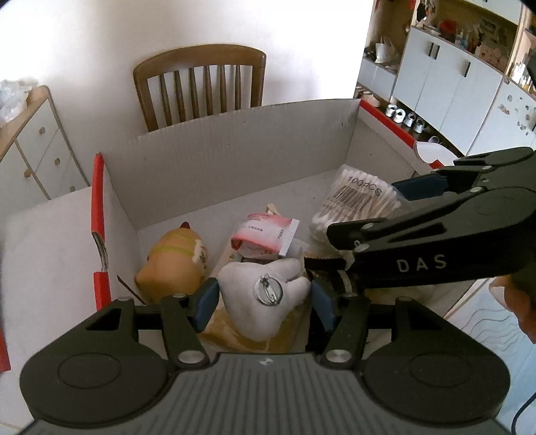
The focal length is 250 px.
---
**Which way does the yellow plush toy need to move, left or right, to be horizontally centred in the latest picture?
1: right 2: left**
1

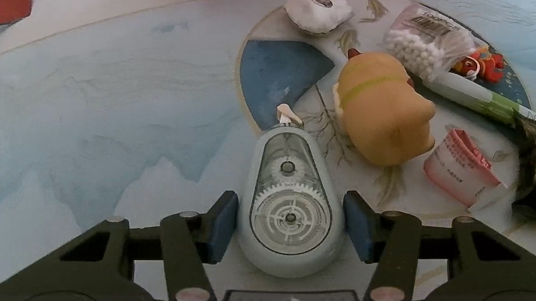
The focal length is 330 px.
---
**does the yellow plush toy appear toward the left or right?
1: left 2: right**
2

